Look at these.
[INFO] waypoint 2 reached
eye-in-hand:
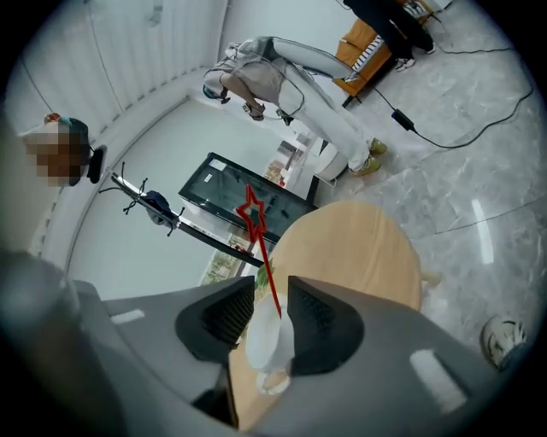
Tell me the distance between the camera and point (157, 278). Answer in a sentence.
Its depth is about 34.1 inches.
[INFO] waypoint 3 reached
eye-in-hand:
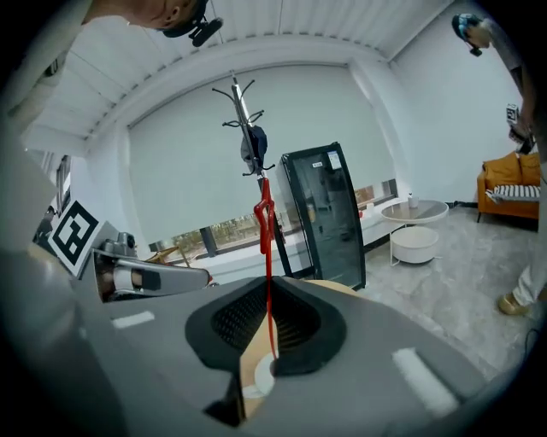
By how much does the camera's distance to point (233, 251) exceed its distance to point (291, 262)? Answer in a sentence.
Point (233, 251) is 9.0 inches farther back.
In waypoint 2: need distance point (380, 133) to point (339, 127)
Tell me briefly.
Estimated: 20.2 inches.
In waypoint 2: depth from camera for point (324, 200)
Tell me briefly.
Roughly 45.0 inches from the viewpoint.
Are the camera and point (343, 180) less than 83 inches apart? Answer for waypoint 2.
yes
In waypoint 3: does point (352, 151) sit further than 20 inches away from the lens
yes
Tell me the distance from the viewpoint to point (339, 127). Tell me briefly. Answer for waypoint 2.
Maybe 21.8 inches.
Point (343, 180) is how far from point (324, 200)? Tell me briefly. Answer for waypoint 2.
approx 10.1 inches
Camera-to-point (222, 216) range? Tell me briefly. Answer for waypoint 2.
Close to 27.0 inches.
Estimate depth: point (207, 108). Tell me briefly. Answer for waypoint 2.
Maybe 60.3 inches.
